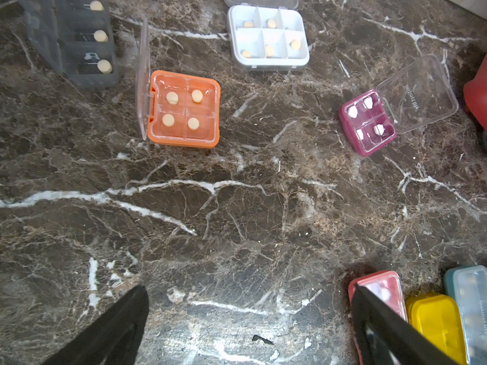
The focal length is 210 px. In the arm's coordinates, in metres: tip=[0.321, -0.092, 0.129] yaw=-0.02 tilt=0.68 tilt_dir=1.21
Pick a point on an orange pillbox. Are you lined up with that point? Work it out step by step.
Orange pillbox: pixel (184, 108)
Spot straight below the gripper: (218, 255)
Error right in the image ~ -0.040 m
Error up in the image ~ 0.138 m
Image right, in the arm's axes = (cos(yaw), sin(yaw)) = (cos(-0.02), sin(-0.02)) = (1.000, -0.020)
Image up, in the arm's axes = (-sin(yaw), cos(yaw)) = (0.020, 1.000)
Move = error right * image right + error up * image up = -0.040 * (1.000, -0.020) + 0.138 * (0.020, 1.000) = (-0.037, 0.139) m
New position = tip + move = (0.321, -0.092) + (-0.037, 0.139) = (0.284, 0.047) m
Length of the move = sqrt((-0.037)**2 + 0.139**2) = 0.144 m
Lined up (within 0.02 m)? 0.144 >= 0.02, so no
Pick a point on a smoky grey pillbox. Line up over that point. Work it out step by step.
Smoky grey pillbox: pixel (86, 43)
Spot straight below the gripper: (218, 255)
Error right in the image ~ -0.126 m
Error up in the image ~ 0.179 m
Image right, in the arm's axes = (cos(yaw), sin(yaw)) = (cos(-0.02), sin(-0.02)) = (1.000, -0.020)
Image up, in the arm's axes = (-sin(yaw), cos(yaw)) = (0.020, 1.000)
Move = error right * image right + error up * image up = -0.126 * (1.000, -0.020) + 0.179 * (0.020, 1.000) = (-0.122, 0.182) m
New position = tip + move = (0.321, -0.092) + (-0.122, 0.182) = (0.199, 0.090) m
Length of the move = sqrt((-0.122)**2 + 0.182**2) = 0.219 m
Lined up before the move (within 0.02 m)? 0.219 >= 0.02, so no
